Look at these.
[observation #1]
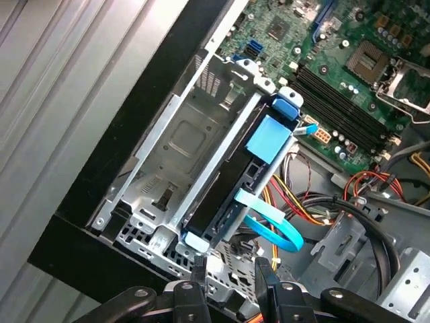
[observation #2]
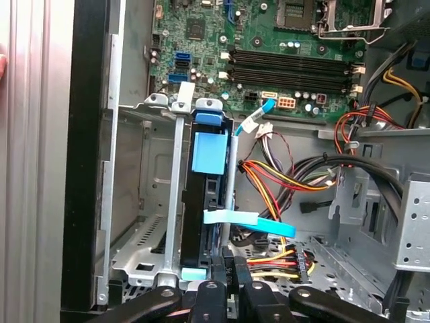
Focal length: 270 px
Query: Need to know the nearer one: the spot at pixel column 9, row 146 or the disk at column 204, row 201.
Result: disk at column 204, row 201
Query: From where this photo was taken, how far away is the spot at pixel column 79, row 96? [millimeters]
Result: 154
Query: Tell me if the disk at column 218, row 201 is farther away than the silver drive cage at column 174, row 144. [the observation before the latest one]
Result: No.
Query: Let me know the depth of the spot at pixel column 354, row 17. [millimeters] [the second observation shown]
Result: 300
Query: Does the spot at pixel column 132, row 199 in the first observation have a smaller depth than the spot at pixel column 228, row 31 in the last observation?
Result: Yes.
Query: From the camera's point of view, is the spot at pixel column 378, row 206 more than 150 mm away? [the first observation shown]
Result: Yes.
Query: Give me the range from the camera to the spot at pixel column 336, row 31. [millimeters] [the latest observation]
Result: 292
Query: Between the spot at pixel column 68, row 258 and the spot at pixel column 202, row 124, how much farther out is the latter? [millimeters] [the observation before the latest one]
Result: 167
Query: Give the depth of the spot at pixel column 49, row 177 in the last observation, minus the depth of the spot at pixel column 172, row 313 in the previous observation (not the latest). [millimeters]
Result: 240
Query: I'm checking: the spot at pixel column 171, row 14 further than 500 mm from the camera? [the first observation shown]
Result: No.
